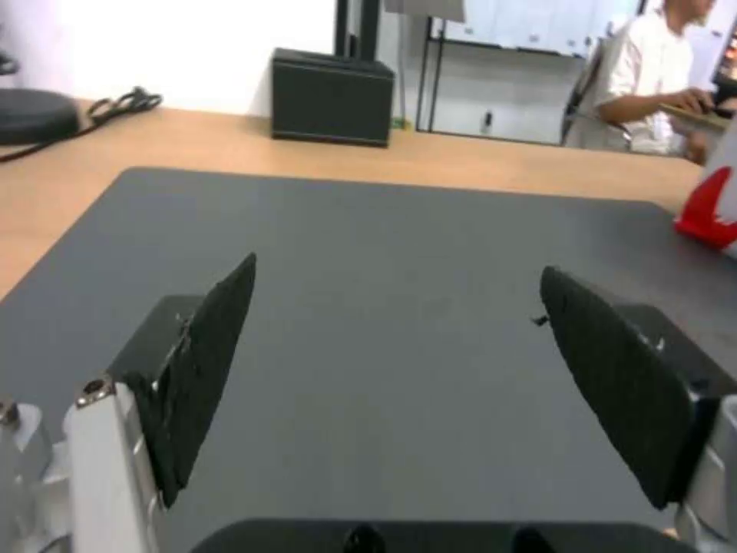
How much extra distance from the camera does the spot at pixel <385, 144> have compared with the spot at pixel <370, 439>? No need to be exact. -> 43 cm
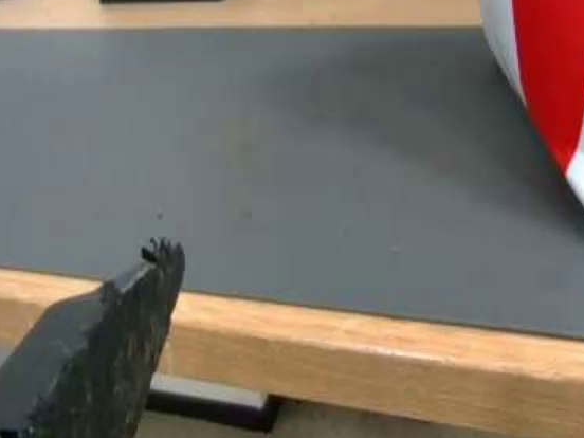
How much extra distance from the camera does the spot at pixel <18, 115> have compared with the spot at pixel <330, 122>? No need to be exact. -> 8 cm
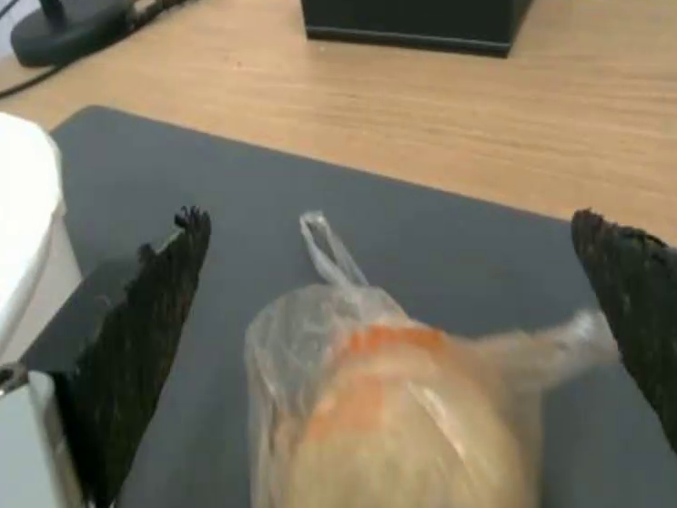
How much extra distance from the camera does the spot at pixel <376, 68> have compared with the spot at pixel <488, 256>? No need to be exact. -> 14 cm
